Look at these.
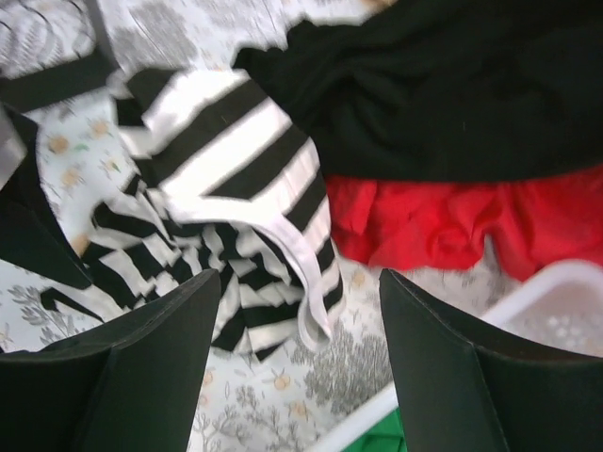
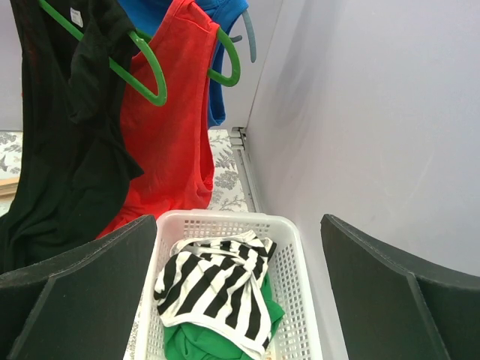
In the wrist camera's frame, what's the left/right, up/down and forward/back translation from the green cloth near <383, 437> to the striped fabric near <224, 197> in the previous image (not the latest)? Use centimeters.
left 10.9cm, then up 18.6cm, then back 8.9cm

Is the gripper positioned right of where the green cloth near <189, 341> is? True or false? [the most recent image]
true

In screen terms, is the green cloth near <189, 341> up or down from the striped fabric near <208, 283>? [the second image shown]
down

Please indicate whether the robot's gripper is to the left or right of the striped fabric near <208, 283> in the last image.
right

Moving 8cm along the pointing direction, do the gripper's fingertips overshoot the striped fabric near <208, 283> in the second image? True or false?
false

